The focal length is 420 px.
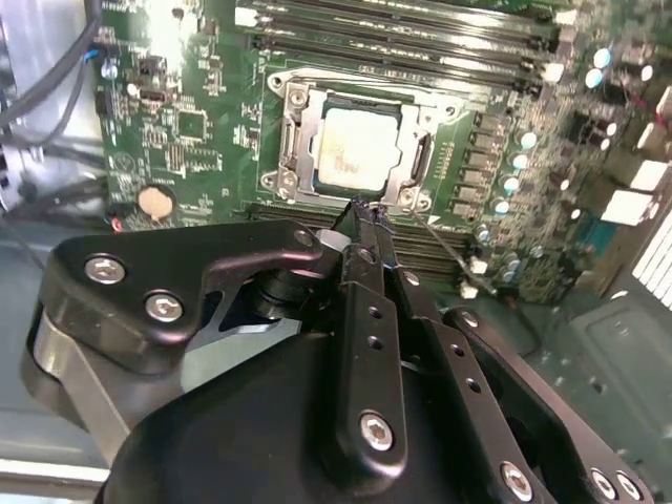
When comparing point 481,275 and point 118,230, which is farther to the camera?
point 481,275

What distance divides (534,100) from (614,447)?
0.176 m

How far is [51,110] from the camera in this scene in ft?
0.793

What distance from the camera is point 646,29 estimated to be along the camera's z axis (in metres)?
0.203

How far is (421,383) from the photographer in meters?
0.087

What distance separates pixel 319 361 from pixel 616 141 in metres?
0.233

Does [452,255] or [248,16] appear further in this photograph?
[452,255]

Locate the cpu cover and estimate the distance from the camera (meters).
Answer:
[306, 142], 0.227 meters

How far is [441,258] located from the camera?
271mm

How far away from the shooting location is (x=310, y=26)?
0.203 m

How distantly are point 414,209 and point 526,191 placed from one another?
67 mm

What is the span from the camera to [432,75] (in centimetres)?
21.4

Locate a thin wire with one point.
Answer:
(456,256)

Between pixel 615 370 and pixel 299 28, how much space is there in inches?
9.09

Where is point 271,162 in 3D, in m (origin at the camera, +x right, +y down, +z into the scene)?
(-0.036, -0.051, 0.241)

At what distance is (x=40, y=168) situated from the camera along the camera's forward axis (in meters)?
0.262

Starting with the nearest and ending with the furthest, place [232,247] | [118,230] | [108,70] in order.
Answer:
1. [232,247]
2. [108,70]
3. [118,230]

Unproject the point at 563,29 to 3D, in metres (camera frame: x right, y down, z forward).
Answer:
(0.111, -0.106, 0.198)

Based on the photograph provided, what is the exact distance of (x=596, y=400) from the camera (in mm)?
207
